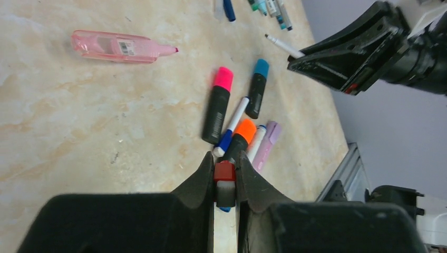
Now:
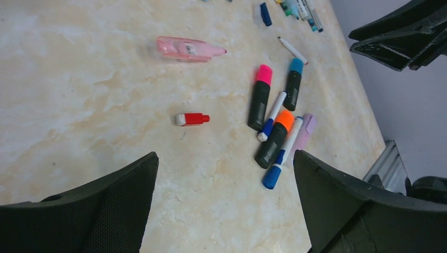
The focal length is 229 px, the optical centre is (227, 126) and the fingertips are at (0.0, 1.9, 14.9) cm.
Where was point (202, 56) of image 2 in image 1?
[143, 56]
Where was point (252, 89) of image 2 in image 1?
[209, 96]
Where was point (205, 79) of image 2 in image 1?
[149, 85]
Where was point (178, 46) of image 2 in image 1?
[110, 43]
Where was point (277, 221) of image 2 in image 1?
[233, 246]
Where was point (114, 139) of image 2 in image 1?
[3, 173]
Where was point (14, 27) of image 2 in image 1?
out of view
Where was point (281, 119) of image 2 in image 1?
[241, 130]
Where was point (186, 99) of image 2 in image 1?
[120, 111]
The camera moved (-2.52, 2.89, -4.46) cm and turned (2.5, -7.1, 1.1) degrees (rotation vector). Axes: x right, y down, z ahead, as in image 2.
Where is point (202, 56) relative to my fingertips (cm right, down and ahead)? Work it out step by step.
Same point in image 1: (143, 56)
Lens distortion: small
With the camera's turn undone = (143, 56) rotated by (-2.5, 7.1, -1.1) degrees = (174, 70)
Parallax in x = 174 - 202 = -28 px
Pixels from centre = 174 - 227 = -53 px
Depth = (focal length * move right - pixels from centre * move ahead) / parallax = (229 * (-2.52) - (-53) * (-4.46)) / (-28) = (-577.08 - 236.38) / (-28) = -813.46 / (-28) = 29.1 cm
Right of the camera = (x - centre x) * depth / focal length = (202 - 227) * 29.1 / 229 = -3.2 cm
Down from the camera = (y - centre y) * depth / focal length = (56 - 126) * 29.1 / 229 = -8.9 cm
Offset = (right, down, depth) - fingertips = (-3.2, -8.9, 29.1) - (0.0, 1.9, 14.9) = (-3.2, -10.8, 14.2) cm
Would the fingertips close on that exact spot? no
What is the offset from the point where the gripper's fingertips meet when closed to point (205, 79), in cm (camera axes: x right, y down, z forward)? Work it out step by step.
Same point in image 1: (149, 85)
Lens distortion: small
With the camera's turn undone = (149, 85) rotated by (-2.5, 7.1, -1.1) degrees = (179, 98)
Parallax in x = 179 - 205 = -26 px
Pixels from centre = 179 - 227 = -48 px
Depth = (focal length * move right - pixels from centre * move ahead) / parallax = (229 * (-2.52) - (-48) * (-4.46)) / (-26) = (-577.08 - 214.08) / (-26) = -791.16 / (-26) = 30.4 cm
Right of the camera = (x - centre x) * depth / focal length = (205 - 227) * 30.4 / 229 = -2.9 cm
Down from the camera = (y - centre y) * depth / focal length = (79 - 126) * 30.4 / 229 = -6.2 cm
Offset = (right, down, depth) - fingertips = (-2.9, -6.2, 30.4) - (0.0, 1.9, 14.9) = (-2.9, -8.1, 15.5) cm
Would the fingertips close on that exact spot? no
